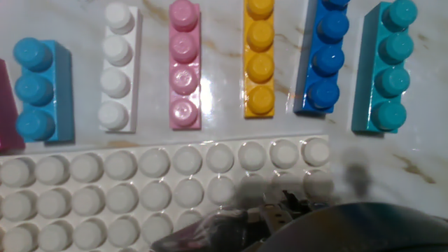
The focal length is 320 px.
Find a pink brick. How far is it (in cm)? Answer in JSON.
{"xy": [185, 113], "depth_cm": 30.6}
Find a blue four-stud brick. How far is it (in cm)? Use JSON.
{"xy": [316, 95], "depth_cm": 29.1}
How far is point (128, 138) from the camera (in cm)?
33.8
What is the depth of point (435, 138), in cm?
35.0
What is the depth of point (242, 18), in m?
0.347
